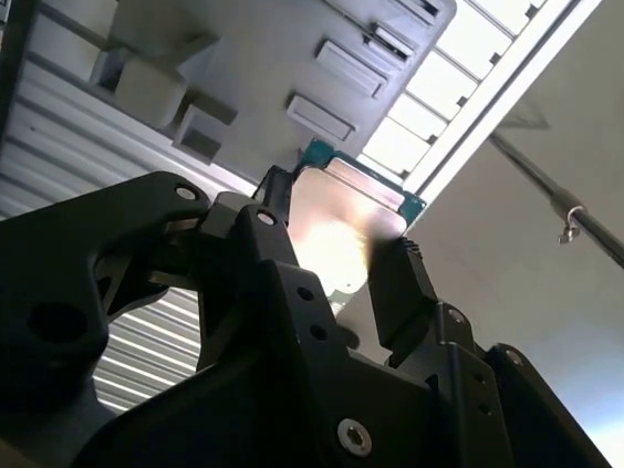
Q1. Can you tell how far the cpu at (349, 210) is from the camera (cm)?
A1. Approximately 14.3 cm

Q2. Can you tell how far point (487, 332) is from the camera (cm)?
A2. Approximately 162.6 cm

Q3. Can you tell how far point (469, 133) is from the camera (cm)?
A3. Approximately 37.9 cm

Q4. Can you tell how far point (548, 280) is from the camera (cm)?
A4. Approximately 149.5 cm

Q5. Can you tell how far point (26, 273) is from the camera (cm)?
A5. Approximately 6.7 cm

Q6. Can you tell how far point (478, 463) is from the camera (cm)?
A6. Approximately 6.8 cm

